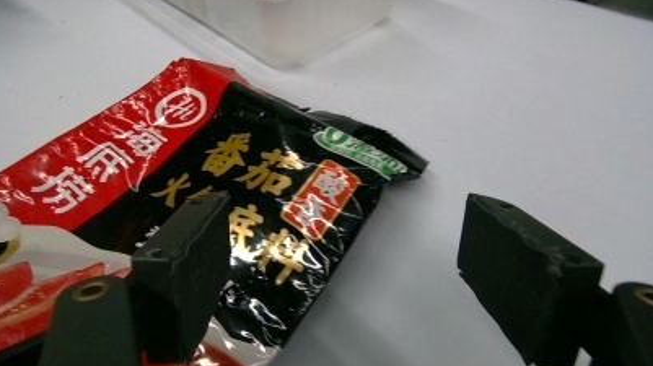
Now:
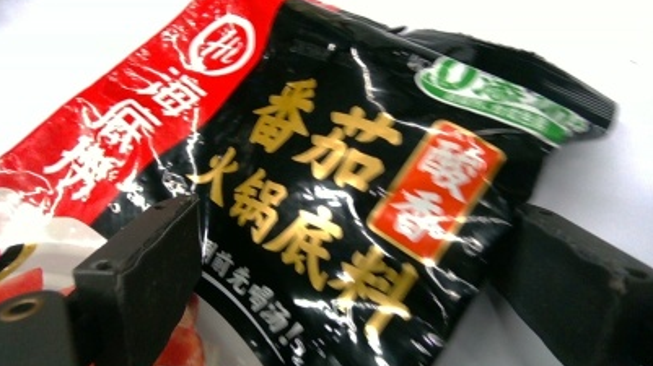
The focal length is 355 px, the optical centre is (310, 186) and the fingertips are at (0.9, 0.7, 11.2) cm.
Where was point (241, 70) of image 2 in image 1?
[195, 125]
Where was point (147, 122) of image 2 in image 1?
[122, 160]
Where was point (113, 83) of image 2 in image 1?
[93, 129]
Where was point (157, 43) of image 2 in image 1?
[128, 102]
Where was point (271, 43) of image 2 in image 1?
[218, 109]
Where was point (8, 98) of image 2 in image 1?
out of view
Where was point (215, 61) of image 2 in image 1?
[175, 118]
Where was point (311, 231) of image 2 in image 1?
[242, 219]
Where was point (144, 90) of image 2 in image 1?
[119, 135]
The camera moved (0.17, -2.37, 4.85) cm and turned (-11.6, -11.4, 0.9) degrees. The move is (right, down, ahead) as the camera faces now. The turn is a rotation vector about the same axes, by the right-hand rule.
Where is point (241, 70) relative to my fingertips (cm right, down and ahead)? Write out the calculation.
Same point in image 1: (195, 125)
Lens distortion: small
With the camera's turn undone = (195, 125) rotated by (11.6, 11.4, -0.9) degrees = (264, 53)
Disparity in x = 264 − 241 = 23 px
Pixels from centre = 264 − 310 = -46 px
Depth = (focal length × move right − pixels from centre × move ahead) / disparity = (355 × 0.17 − (-46) × 4.85) / 23 = (60.35 − (-223.1)) / 23 = 283.45 / 23 = 12.3 cm
Right of the camera = (x − centre x) × depth / focal length = (241 − 310) × 12.3 / 355 = -2.4 cm
Down from the camera = (y − centre y) × depth / focal length = (70 − 186) × 12.3 / 355 = -4.0 cm
From the fingertips = (right, down, depth) − fingertips = (-2.4, -4.0, 12.3) − (0.9, 0.7, 11.2) = (-3.3, -4.7, 1.1) cm
Between the fingers? no
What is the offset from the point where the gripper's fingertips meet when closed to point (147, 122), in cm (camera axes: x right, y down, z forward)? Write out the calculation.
Same point in image 1: (122, 160)
Lens distortion: small
With the camera's turn undone = (122, 160) rotated by (11.6, 11.4, -0.9) degrees = (199, 93)
Disparity in x = 199 − 147 = 52 px
Pixels from centre = 199 − 310 = -111 px
Depth = (focal length × move right − pixels from centre × move ahead) / disparity = (355 × 0.17 − (-111) × 4.85) / 52 = (60.35 − (-538.35)) / 52 = 598.7 / 52 = 11.5 cm
Right of the camera = (x − centre x) × depth / focal length = (147 − 310) × 11.5 / 355 = -5.3 cm
Down from the camera = (y − centre y) × depth / focal length = (122 − 186) × 11.5 / 355 = -2.1 cm
From the fingertips = (right, down, depth) − fingertips = (-5.3, -2.1, 11.5) − (0.9, 0.7, 11.2) = (-6.2, -2.8, 0.3) cm
Between the fingers? no
